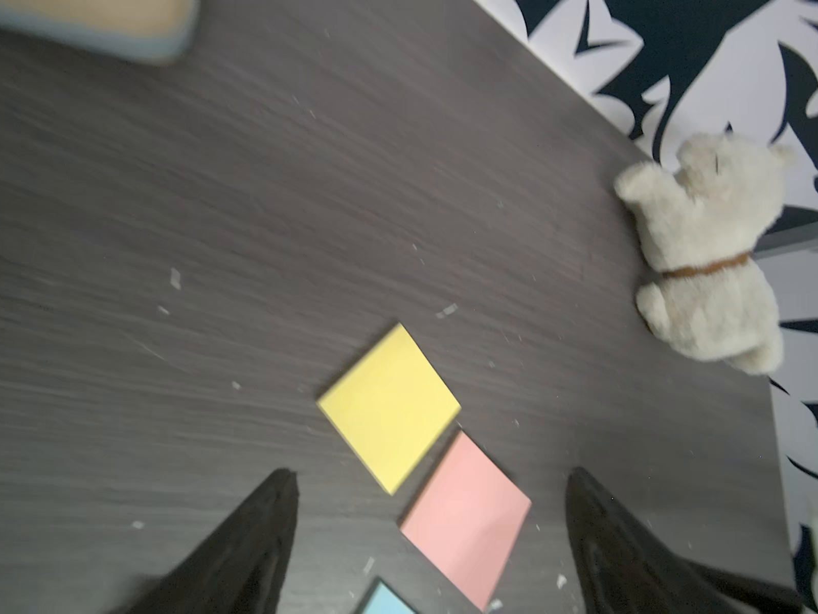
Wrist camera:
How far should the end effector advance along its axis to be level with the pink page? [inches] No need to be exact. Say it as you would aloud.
Four inches

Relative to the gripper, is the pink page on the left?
No

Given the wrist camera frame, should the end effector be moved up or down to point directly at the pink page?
Down

